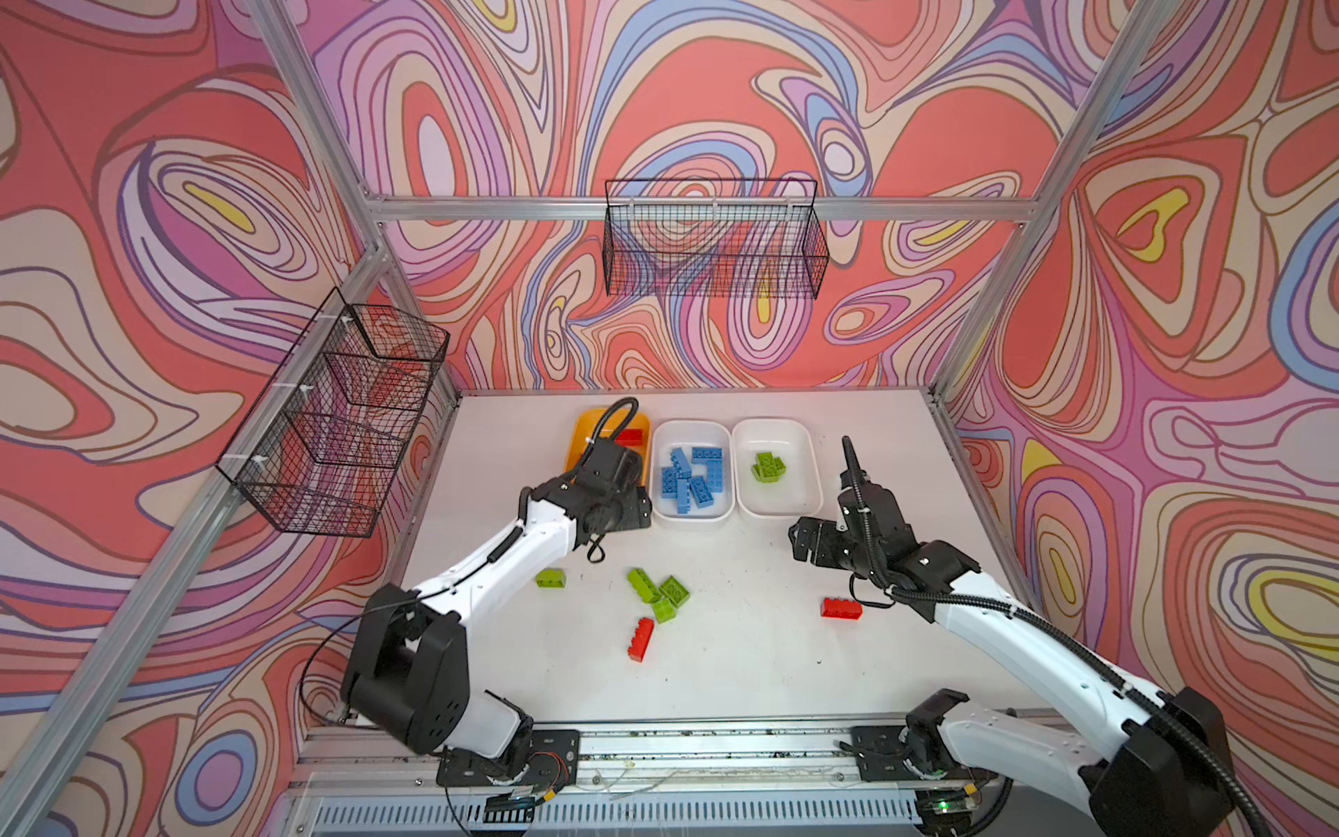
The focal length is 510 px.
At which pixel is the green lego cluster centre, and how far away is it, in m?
(666, 599), 0.890 m
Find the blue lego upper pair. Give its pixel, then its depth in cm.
(681, 469), 106.4 cm
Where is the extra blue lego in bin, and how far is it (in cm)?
(716, 469), 107.8 cm
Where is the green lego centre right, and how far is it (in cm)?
(771, 475), 103.8 cm
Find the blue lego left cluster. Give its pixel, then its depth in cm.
(669, 477), 105.1 cm
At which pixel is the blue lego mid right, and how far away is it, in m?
(699, 455), 1.088 m
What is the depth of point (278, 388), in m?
0.713
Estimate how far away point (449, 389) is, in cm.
124.2
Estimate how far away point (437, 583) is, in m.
0.466
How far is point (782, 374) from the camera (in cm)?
126.3
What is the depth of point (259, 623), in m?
0.692
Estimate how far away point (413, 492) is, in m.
1.108
